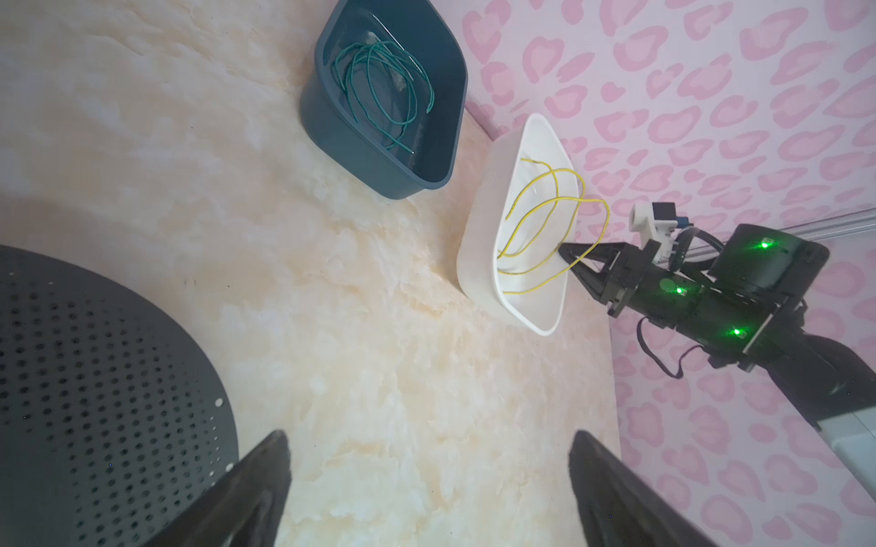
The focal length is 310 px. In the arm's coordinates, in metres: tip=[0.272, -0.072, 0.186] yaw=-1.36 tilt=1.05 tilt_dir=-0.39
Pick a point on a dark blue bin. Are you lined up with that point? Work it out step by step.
Dark blue bin: at (397, 172)
Where the gripper would land, going straight down: (241, 416)
Gap right in the image ≈ 0.082 m
Gap up in the image ≈ 0.197 m
Image right, in the arm's axes = (cos(yaw), sin(yaw)) = (cos(-1.36), sin(-1.36)) = (0.209, -0.978)
Image up, in the arm's axes = (-sin(yaw), cos(yaw)) = (0.978, 0.209)
Move = gap right * image right + gap up * image up = 0.082 * (0.209, -0.978) + 0.197 * (0.978, 0.209) = (0.210, -0.039) m
Goal = tip + move = (0.272, -0.072) + (0.210, -0.039) = (0.482, -0.111) m
Distance to move = sqrt(0.210^2 + (-0.039)^2) = 0.214 m
Lined up (within 0.02 m)? 0.214 >= 0.02, so no
